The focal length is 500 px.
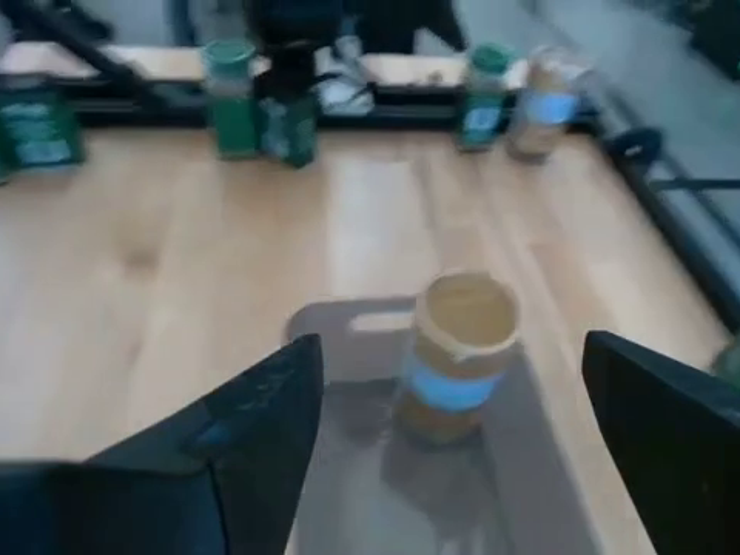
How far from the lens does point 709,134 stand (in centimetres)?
233.3

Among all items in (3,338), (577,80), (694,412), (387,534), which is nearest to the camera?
(694,412)

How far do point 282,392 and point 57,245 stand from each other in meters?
0.431

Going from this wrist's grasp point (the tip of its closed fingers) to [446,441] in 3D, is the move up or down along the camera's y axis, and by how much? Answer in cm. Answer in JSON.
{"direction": "down", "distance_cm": 8.9}

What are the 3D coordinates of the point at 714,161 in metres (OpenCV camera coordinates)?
(1.582, -0.534, 2.177)

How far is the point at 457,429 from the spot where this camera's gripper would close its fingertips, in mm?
217

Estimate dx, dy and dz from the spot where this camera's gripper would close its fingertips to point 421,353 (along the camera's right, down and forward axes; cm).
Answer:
(1.1, 2.3, 16.4)

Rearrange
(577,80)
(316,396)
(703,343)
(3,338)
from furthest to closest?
(577,80) > (703,343) > (3,338) > (316,396)

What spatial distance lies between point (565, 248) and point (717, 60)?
342.8cm

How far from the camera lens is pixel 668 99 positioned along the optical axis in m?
2.545

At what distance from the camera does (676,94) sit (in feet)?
8.516

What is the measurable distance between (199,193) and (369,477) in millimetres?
314

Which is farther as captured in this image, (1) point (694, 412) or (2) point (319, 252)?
(2) point (319, 252)

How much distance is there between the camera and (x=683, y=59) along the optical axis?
2.916m

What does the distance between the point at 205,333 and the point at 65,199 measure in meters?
0.210

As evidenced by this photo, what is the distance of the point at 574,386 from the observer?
372 millimetres

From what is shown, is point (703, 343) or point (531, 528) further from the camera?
point (703, 343)

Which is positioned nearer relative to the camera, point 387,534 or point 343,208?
point 387,534

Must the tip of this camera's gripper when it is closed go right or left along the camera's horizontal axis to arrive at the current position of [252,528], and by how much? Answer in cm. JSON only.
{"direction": "left", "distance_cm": 3.5}

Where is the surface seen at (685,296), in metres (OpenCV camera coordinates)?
(0.292, 0.018, 0.442)

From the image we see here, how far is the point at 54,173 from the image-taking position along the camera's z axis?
49.5 centimetres

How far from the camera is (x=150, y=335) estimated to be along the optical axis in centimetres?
37.9

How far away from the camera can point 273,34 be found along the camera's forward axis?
479mm

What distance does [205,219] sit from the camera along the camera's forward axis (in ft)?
1.527

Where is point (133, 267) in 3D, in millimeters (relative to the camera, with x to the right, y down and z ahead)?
(-193, -8, 422)

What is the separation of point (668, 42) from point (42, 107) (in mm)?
3691

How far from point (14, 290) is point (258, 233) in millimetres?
188
